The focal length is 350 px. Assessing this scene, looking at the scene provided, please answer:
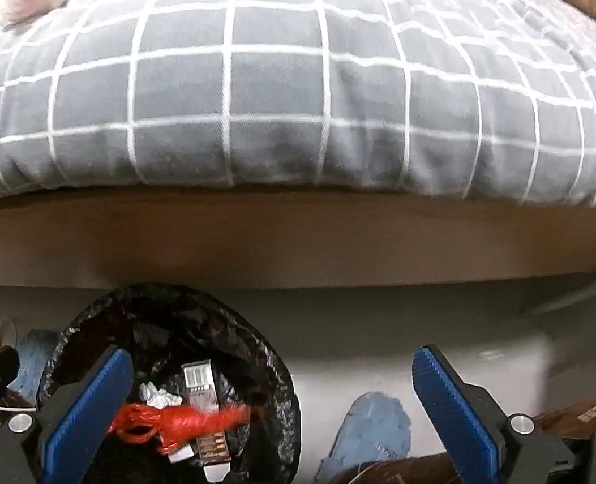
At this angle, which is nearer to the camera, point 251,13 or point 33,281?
point 251,13

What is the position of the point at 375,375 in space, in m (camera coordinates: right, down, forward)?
(0.137, 0.229, 0.564)

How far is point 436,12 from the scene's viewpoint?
198mm

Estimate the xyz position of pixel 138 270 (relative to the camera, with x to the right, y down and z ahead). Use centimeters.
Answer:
(-15.7, 2.8, 31.8)

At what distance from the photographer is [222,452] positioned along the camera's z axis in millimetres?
400

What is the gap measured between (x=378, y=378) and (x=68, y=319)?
0.595 metres

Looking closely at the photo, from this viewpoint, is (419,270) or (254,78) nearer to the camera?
(254,78)

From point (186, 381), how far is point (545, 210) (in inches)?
19.11

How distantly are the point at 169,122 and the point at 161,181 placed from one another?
0.037 metres

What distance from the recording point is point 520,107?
0.175m

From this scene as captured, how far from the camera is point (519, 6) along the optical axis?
267 mm

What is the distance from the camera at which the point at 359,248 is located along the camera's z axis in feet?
0.984

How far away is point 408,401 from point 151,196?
1.754 ft

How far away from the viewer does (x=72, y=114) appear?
0.147m

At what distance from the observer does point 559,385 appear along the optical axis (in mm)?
574

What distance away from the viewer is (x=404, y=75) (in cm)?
16.6

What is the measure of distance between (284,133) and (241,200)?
74mm

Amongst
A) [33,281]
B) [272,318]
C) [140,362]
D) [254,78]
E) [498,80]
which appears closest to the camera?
[254,78]

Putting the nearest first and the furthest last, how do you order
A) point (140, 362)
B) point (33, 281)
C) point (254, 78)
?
point (254, 78), point (33, 281), point (140, 362)

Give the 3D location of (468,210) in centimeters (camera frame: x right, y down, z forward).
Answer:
(13.6, -2.5, 25.4)

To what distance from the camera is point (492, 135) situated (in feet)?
0.582

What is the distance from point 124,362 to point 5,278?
0.375 m

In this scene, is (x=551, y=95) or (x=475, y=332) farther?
(x=475, y=332)
